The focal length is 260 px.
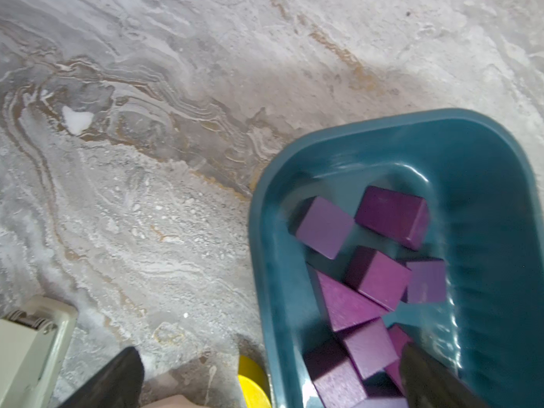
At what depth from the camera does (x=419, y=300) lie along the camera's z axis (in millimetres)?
190

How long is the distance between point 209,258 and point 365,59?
188mm

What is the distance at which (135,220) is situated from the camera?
0.187 meters

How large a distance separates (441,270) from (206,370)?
0.185 m

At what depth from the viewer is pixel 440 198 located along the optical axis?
0.205 meters

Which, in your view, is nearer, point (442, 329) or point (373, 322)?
point (373, 322)

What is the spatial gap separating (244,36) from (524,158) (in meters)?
0.195

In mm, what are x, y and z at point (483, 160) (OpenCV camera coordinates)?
(132, -25, 163)

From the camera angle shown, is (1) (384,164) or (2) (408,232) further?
(1) (384,164)

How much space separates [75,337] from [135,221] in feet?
0.281

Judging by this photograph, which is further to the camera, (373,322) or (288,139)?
(288,139)

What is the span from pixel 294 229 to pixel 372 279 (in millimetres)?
60

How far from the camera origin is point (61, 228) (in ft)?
0.600

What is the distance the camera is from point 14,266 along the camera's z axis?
179mm

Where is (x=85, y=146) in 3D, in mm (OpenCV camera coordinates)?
(-133, -38, 186)

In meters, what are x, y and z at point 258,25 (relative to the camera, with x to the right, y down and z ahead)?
(-0.011, -0.127, 0.200)

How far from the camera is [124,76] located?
0.190 metres

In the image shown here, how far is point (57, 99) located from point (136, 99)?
54mm

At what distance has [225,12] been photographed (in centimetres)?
19.9

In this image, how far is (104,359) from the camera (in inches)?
7.18

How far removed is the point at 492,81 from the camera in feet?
0.712
